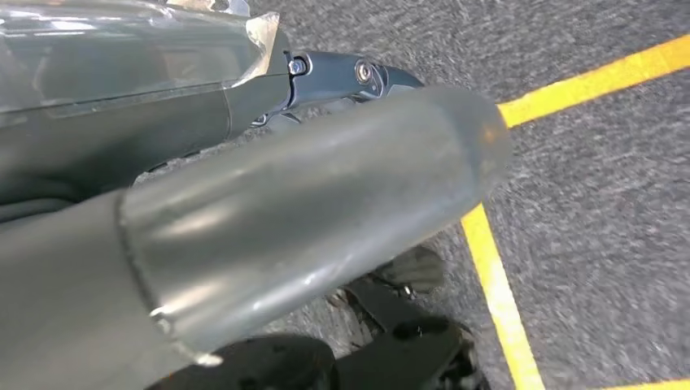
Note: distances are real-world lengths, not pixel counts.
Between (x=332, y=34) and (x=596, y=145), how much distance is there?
0.20m

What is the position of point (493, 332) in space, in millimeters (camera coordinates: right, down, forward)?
(100, 95, 236)

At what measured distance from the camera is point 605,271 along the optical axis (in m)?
0.22

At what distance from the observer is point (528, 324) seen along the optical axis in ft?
0.76

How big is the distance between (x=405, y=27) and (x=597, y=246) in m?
0.20

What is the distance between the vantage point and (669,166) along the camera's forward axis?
21.3cm

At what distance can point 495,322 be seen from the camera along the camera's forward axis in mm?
235

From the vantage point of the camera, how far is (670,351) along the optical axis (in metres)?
0.21

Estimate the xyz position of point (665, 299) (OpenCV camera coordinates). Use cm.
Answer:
(19.5, 6.5, 21.2)

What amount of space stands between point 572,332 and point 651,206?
93 mm

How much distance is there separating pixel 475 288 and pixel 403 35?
187 mm

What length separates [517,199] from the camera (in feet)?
0.77

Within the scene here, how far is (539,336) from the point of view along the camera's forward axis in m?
0.23

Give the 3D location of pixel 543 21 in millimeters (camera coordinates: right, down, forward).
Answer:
(132, -114, 231)

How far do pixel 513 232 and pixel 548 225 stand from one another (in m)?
0.02

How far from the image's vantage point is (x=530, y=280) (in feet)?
0.76

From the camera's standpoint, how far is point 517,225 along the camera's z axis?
23.3 centimetres

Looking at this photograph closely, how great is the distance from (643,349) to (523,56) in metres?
0.20
